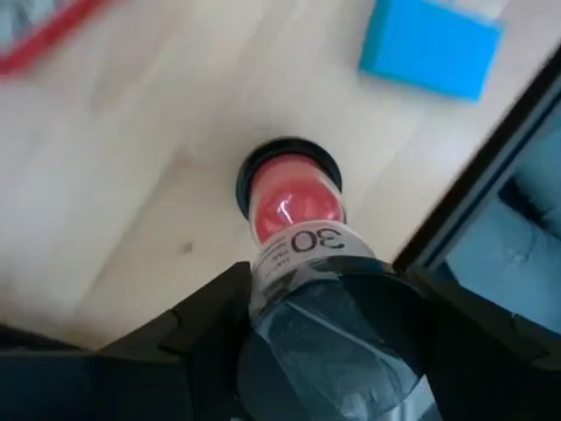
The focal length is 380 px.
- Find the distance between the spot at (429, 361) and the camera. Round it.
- Depth: 8 centimeters.
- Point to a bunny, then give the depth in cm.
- This photo doesn't show any bunny.
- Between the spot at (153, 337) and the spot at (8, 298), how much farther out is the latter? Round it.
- That's about 10 centimeters.
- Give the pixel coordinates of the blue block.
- (429, 47)
